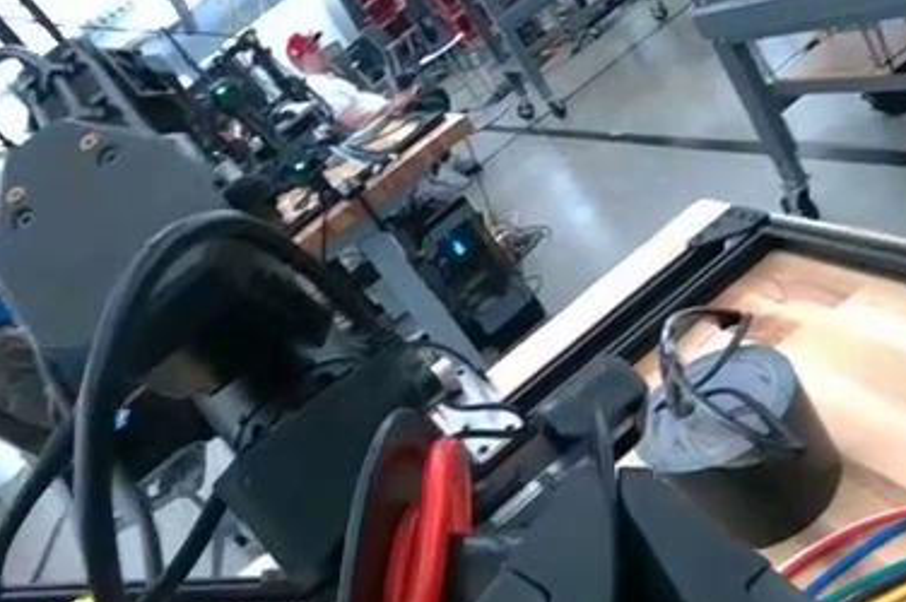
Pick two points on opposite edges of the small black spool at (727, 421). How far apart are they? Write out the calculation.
True span ≈ 12.8 cm
Opposite edges: (663, 357), (820, 513)
Span in the image = √((820 − 663)² + (513 − 357)²) = 221 px
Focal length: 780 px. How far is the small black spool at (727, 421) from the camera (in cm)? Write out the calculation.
Depth = focal length × true span ÷ span in the image = 780 × 12.8 ÷ 221 = 45.2 cm
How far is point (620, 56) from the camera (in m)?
5.094
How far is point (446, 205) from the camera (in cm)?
271.5
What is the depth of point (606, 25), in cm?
537.9
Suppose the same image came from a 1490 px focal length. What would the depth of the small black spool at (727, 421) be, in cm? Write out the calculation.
Depth = focal length × true span ÷ span in the image = 1490 × 12.8 ÷ 221 = 86.3 cm
